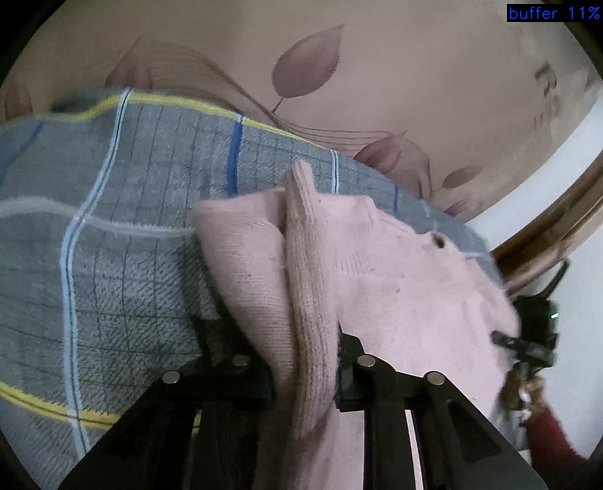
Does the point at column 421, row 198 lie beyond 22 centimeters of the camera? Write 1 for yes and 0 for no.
1
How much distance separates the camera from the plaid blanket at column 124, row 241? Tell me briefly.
It's about 9.8 centimeters away.
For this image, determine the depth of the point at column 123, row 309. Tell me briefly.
About 8.4 centimeters.
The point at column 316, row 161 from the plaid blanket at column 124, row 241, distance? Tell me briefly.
Roughly 17.7 centimeters in a straight line.
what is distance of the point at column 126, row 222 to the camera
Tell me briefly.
The depth is 10.3 centimeters.
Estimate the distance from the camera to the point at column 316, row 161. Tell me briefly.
Roughly 21.1 centimeters from the viewpoint.
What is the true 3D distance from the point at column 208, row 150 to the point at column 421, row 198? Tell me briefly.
33.4 centimeters
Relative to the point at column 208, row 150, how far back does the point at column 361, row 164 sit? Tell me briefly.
It's 10.3 centimeters farther away.
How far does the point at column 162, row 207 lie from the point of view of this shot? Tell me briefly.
It's about 12.1 centimeters away.
